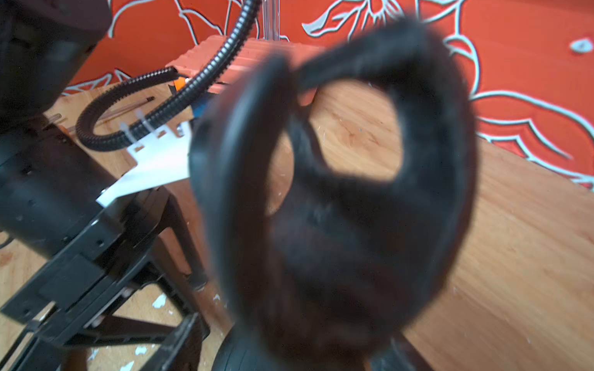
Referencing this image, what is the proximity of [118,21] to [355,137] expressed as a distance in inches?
21.12

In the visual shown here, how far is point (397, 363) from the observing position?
0.239 ft

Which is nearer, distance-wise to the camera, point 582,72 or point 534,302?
point 534,302

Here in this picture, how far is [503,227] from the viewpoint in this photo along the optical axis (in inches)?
12.02

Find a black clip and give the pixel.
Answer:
(345, 194)

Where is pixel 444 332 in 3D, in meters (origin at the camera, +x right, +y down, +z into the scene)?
(0.124, 0.115, 0.227)

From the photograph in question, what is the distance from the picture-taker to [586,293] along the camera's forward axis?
0.257 m

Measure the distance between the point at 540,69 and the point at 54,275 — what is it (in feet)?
1.801

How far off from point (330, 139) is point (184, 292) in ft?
1.010

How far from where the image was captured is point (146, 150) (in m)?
0.168

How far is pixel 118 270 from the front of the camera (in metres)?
0.136

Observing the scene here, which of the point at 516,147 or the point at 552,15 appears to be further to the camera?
the point at 516,147

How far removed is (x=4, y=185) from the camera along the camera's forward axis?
0.123 meters

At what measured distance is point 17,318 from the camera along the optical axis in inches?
4.71

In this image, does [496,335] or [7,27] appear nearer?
[7,27]

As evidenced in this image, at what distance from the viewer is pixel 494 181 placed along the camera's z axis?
0.357 m

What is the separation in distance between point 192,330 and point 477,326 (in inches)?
9.86

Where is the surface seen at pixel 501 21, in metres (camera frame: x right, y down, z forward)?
(0.290, -0.218, 0.378)
